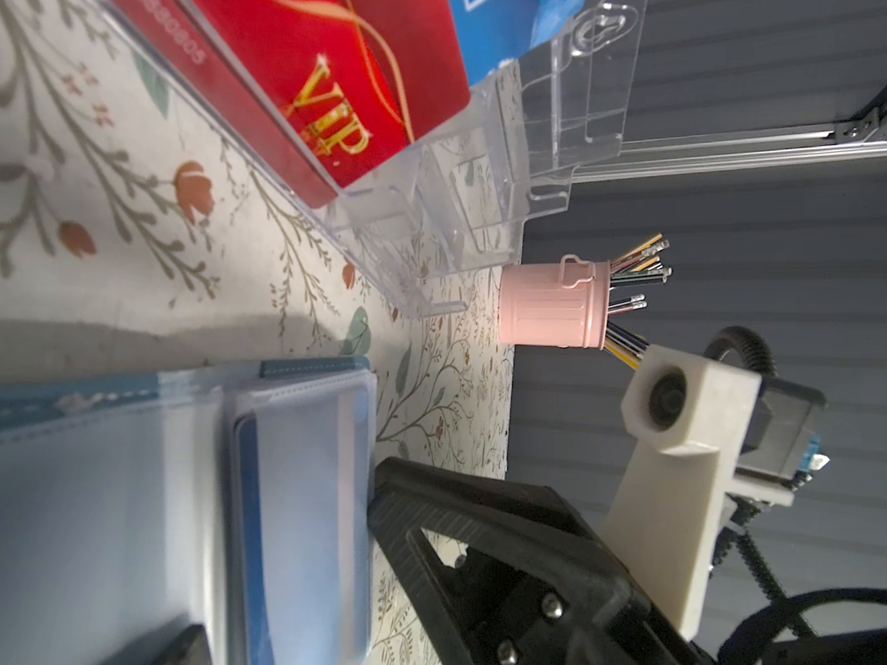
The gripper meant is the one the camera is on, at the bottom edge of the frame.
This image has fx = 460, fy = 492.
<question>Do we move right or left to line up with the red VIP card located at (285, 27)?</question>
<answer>left</answer>
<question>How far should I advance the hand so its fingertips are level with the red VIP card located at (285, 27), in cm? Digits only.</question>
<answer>5.1</answer>
